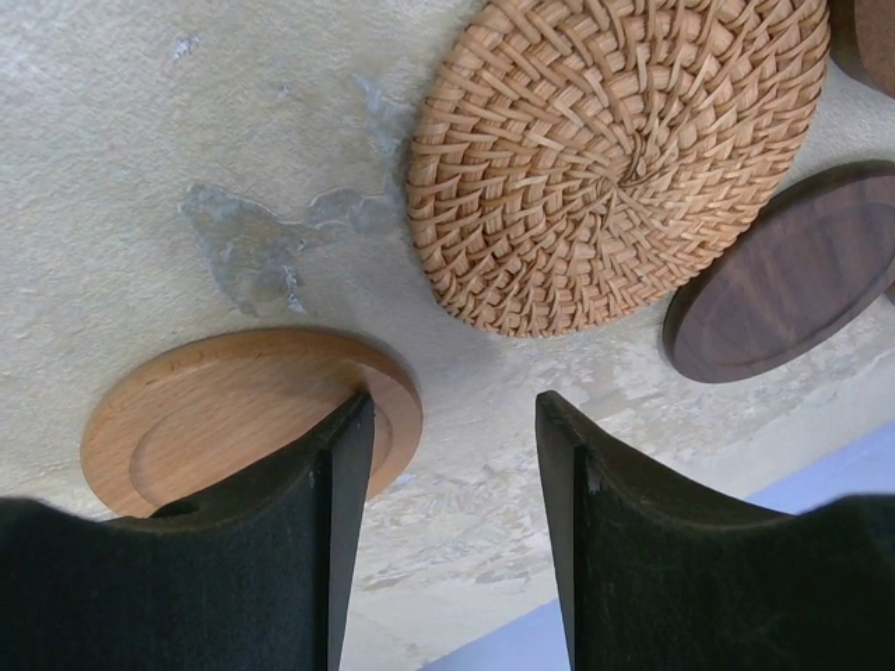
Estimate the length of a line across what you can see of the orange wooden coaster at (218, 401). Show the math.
Actual size ≈ 8.4 cm
Edge pixels: (86, 432), (420, 405)
Size in the image = √((420 - 86)² + (432 - 405)²) = 335 px
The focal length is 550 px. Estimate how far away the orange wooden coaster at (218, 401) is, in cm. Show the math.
Depth = focal length × actual size / size in the image = 550 × 8.4 / 335 = 13.8 cm
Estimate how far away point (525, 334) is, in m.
0.15
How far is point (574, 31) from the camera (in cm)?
9.6
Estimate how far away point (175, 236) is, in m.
0.11
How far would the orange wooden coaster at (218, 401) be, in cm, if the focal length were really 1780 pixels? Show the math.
Depth = focal length × actual size / size in the image = 1780 × 8.4 / 335 = 44.6 cm
